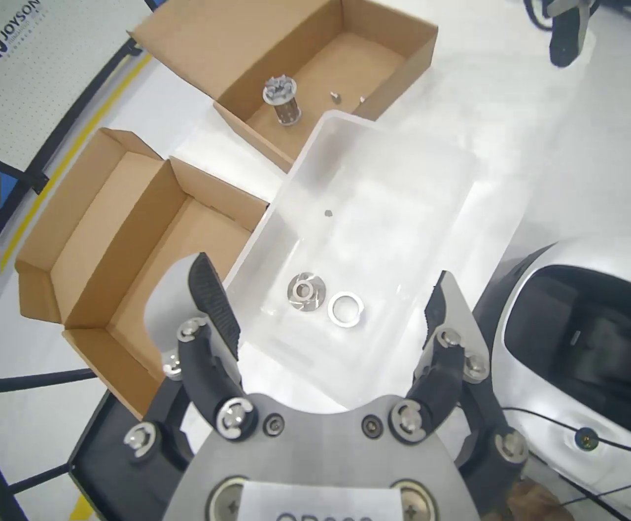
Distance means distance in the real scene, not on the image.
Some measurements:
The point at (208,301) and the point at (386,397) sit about 7.7 cm from each other.
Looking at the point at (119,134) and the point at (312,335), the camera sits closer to the point at (312,335).
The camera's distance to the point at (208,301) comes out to 10.0 cm.
